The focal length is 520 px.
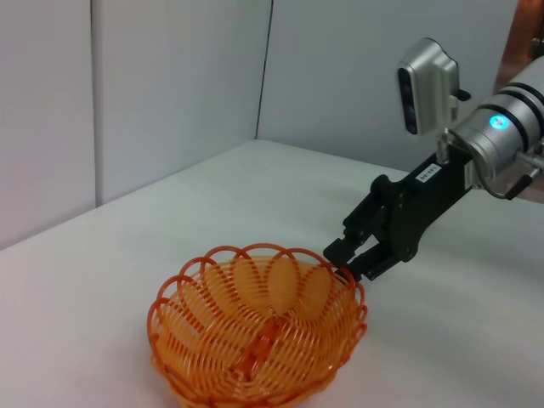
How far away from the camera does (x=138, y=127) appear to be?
23.31 inches

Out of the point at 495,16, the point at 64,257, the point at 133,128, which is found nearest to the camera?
the point at 64,257

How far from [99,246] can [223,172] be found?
10.53 inches

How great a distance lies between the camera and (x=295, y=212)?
0.61 m

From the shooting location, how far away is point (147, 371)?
0.34m

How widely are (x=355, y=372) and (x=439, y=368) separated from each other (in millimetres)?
65

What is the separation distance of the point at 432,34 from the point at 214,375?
2.091 feet

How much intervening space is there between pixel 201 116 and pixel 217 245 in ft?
0.86

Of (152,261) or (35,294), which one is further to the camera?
(152,261)

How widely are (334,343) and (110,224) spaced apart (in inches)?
11.13

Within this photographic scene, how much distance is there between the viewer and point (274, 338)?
1.171 feet

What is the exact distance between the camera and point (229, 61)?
74.3cm

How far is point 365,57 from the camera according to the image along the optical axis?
810 mm

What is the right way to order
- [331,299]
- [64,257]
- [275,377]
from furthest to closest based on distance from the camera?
[64,257], [331,299], [275,377]

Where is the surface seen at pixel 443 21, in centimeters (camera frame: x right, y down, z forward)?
(25.6, -26.8, 75.8)

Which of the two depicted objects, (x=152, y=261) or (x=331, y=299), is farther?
(x=152, y=261)

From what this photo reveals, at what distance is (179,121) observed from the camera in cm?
66.6

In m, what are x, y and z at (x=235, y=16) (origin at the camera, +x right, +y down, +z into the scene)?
(-0.043, -0.264, 0.724)

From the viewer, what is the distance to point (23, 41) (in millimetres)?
424

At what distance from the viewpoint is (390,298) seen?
1.509ft

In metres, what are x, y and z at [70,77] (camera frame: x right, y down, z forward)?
(-0.180, -0.119, 0.480)

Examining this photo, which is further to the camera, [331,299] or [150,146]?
[150,146]

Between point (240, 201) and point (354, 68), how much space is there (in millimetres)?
335
